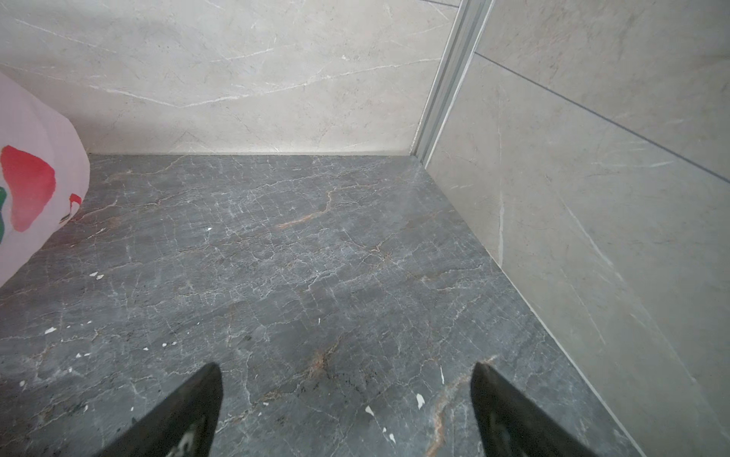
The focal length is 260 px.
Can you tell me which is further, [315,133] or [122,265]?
[315,133]

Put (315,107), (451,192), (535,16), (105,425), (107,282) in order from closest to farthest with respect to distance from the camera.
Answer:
(105,425)
(107,282)
(535,16)
(315,107)
(451,192)

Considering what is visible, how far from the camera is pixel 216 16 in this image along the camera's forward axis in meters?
0.340

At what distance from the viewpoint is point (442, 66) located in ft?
1.511

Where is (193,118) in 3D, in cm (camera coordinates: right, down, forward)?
(-24.9, -16.4, 41.0)

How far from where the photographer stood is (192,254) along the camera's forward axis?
29.1 centimetres

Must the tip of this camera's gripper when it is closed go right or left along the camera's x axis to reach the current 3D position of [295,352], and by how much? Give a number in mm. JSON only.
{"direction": "left", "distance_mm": 48}

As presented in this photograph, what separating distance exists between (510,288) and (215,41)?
50.8 cm

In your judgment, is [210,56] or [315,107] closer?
[210,56]

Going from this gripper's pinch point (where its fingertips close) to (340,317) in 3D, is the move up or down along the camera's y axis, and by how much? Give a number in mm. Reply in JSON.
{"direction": "down", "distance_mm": 37}

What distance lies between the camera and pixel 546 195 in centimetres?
35.1

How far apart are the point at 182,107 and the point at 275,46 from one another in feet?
0.551

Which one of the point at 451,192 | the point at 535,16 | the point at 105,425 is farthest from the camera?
the point at 451,192

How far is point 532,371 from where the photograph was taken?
26.3 centimetres

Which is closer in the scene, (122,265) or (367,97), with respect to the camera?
(122,265)

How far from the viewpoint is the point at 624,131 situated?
0.272 meters

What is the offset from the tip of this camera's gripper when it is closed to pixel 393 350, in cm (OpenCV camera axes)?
(4.5, 6.4, 16.1)

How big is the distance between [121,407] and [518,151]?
0.520 metres

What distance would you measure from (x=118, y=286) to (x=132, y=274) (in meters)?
0.015

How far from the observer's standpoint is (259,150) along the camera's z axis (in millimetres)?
474

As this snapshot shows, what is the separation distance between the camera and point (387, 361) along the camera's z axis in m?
0.247

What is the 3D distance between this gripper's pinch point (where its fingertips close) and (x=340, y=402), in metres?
0.152

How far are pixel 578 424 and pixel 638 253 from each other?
176mm

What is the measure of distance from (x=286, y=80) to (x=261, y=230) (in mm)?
240

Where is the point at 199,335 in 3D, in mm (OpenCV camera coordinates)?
(-137, 92, 235)

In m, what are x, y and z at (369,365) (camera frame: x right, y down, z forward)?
(0.020, 0.122, 0.242)

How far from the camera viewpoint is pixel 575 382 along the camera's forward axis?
26.1 centimetres
